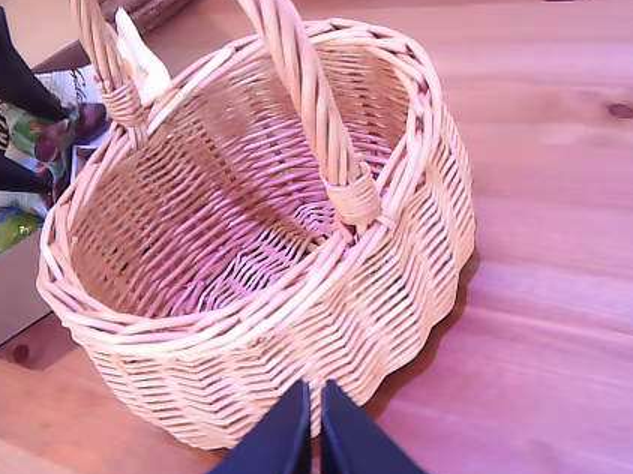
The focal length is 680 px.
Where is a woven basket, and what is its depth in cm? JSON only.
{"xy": [264, 242], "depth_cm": 43.1}
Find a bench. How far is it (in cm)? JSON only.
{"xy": [594, 195], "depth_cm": 38.3}
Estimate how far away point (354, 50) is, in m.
0.350
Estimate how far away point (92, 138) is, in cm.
47.2
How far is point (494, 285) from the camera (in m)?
0.369
